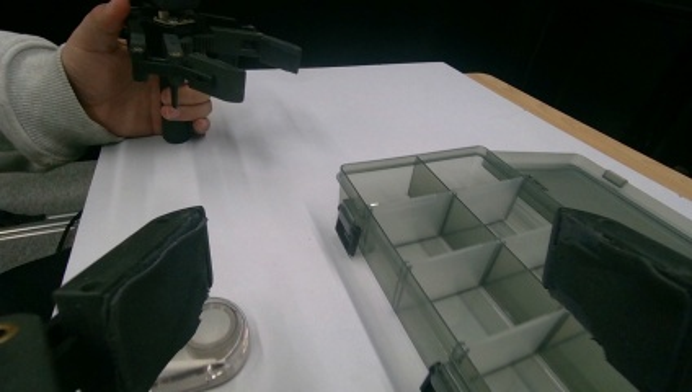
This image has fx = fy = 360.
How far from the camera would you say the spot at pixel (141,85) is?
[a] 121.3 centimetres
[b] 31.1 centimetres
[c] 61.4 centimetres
[b]
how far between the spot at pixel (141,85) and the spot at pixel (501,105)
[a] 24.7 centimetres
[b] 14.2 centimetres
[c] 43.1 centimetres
[c]
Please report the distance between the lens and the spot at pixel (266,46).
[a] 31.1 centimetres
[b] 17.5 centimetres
[a]
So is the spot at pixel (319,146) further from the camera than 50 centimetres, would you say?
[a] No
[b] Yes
[a]
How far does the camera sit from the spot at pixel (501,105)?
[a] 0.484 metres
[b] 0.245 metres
[a]
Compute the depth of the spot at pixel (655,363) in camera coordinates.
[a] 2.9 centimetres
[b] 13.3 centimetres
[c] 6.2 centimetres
[c]
